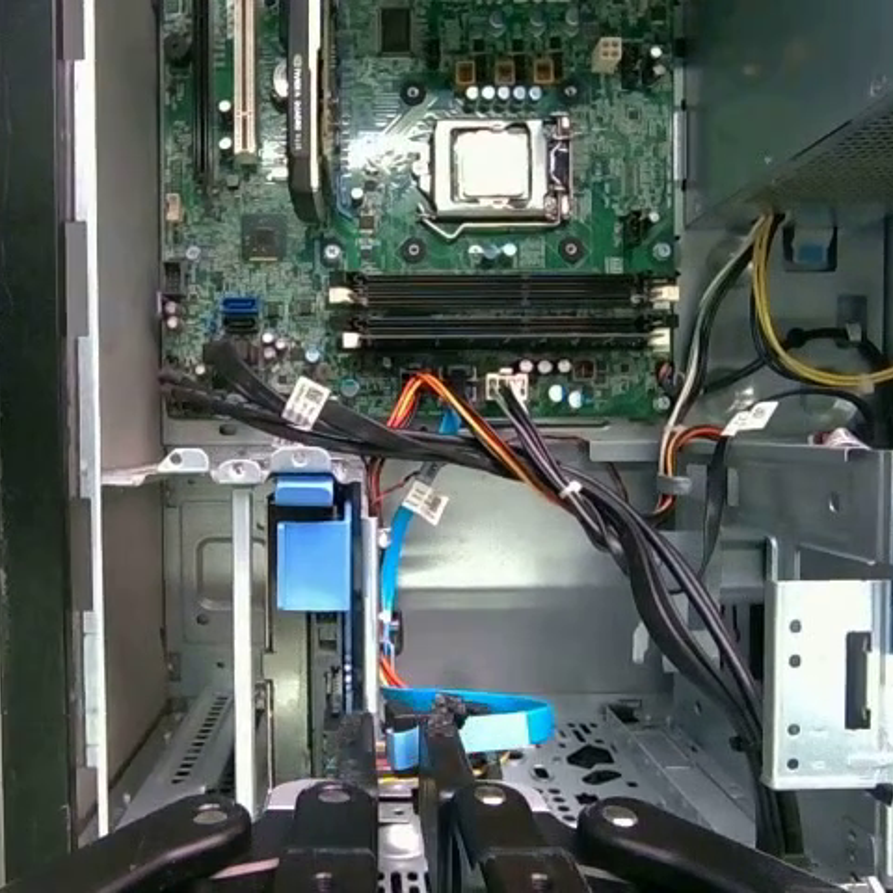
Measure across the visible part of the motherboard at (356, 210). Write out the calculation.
Physical size: about 24.4 cm
Edge pixels: (162, 210), (674, 210)
Apparent size = 674 - 162 = 512 px
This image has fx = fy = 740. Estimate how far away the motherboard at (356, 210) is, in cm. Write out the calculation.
Depth = focal length * physical size / apparent size = 740 * 24.4 / 512 = 35.3 cm
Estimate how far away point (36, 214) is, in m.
0.195
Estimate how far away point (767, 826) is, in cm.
23.1
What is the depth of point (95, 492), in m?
0.205
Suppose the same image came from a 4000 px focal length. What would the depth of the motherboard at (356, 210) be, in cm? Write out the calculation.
Depth = focal length * physical size / apparent size = 4000 * 24.4 / 512 = 190.6 cm
